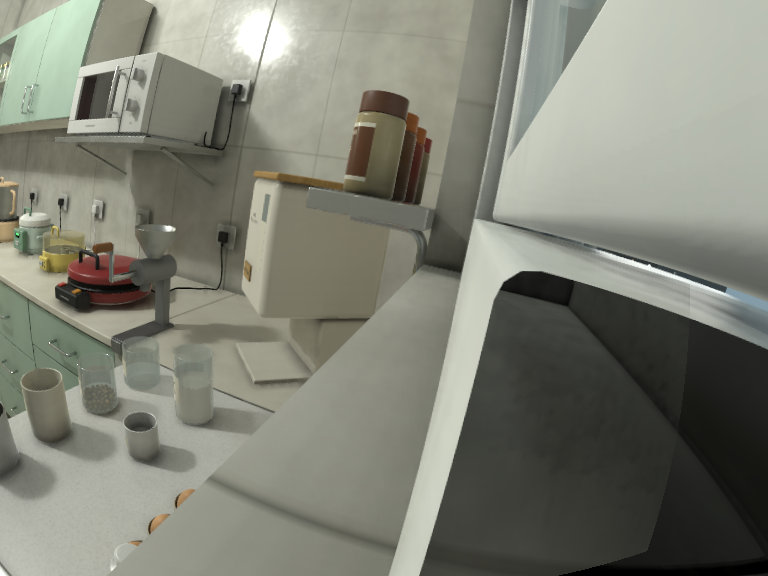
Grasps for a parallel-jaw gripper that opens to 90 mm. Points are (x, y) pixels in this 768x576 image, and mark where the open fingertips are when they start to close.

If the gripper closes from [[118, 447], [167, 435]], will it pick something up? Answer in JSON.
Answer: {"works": true}

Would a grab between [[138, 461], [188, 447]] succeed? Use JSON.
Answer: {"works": false, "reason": "misses"}

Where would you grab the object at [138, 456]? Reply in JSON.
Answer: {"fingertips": [[116, 447], [170, 441]]}

